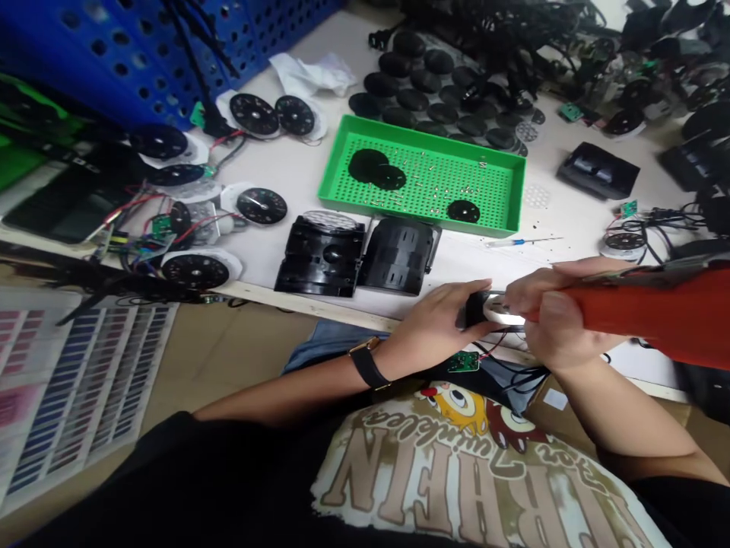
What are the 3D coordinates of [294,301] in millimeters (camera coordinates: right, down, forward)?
(-73, 40, 298)

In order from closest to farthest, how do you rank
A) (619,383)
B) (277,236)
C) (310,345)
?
(619,383), (277,236), (310,345)

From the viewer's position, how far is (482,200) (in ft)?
1.019

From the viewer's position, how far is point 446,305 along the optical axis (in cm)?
21.8

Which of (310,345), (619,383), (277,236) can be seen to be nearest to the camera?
(619,383)

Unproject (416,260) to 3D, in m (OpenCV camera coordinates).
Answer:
(0.060, -0.021, 0.279)

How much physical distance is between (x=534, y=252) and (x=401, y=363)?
0.263m

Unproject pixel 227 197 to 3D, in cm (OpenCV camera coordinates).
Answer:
(-13.1, -10.0, 28.8)

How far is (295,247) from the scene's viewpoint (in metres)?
0.290

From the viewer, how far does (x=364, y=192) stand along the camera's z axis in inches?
12.56

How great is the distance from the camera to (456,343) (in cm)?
22.5

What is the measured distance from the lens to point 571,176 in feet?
0.997

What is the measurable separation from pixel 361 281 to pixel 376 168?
197 millimetres

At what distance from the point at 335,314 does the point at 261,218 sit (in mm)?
155

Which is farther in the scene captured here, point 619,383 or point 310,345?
point 310,345

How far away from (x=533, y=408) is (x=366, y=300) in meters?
0.517

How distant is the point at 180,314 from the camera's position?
102.9cm

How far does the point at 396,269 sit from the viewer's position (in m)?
0.257

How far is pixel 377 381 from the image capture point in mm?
240

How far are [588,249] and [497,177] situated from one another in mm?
198

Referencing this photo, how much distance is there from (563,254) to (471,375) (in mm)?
273

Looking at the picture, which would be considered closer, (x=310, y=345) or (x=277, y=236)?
(x=277, y=236)
